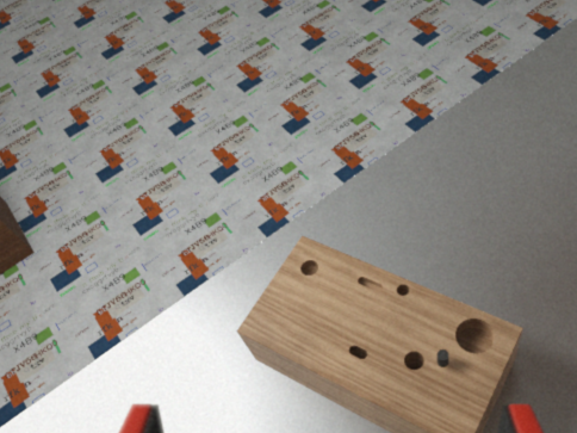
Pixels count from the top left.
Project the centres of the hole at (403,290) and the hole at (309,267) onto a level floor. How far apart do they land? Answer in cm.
8.3 cm

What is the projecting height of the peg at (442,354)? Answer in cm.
1.4 cm

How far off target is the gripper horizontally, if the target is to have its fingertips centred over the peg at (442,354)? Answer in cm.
14.0 cm

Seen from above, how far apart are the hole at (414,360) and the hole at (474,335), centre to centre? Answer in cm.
5.0 cm

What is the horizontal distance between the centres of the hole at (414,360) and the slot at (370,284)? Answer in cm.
7.5 cm

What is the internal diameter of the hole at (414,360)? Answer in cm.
1.5 cm

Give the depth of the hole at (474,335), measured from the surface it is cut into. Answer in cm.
1.7 cm

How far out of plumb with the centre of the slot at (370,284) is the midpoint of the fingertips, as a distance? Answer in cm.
20.7 cm

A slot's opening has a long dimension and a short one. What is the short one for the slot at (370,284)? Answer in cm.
0.8 cm

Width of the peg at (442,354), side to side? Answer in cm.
0.9 cm

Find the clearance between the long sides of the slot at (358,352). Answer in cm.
0.8 cm

